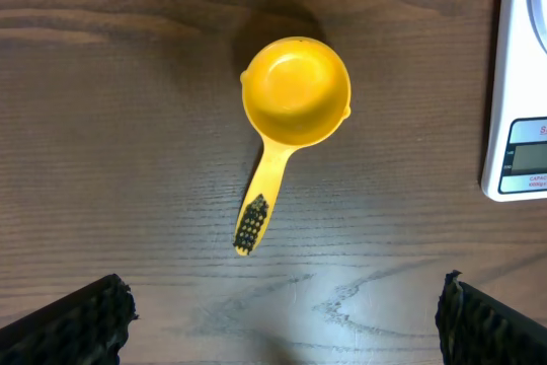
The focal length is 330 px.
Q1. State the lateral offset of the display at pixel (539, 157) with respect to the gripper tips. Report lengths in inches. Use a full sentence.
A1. I need to move sideways to line up with the display at pixel (539, 157), and the move is 7.0 inches to the right.

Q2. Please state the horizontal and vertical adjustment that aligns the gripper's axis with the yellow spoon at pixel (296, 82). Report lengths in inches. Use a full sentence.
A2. To center the yellow spoon at pixel (296, 82) on the tool axis, the gripper moves 0.2 inches to the right and 1.4 inches up.

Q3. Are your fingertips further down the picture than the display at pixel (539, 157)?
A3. Yes.

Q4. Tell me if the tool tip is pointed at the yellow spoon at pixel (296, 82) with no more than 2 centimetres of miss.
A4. No.

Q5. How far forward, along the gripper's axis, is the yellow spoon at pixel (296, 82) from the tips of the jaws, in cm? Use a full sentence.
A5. The forward offset of the yellow spoon at pixel (296, 82) from the gripper's fingertips along the approach axis is 15.5 centimetres.

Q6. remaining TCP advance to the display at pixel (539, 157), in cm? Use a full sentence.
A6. Ignoring sideways offset, the display at pixel (539, 157) is ahead of the fingertips along the approach axis by 14.5 centimetres.

